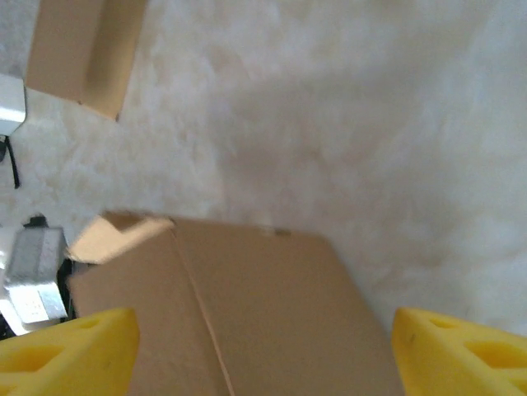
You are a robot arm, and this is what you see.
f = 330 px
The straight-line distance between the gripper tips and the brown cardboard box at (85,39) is forty centimetres.
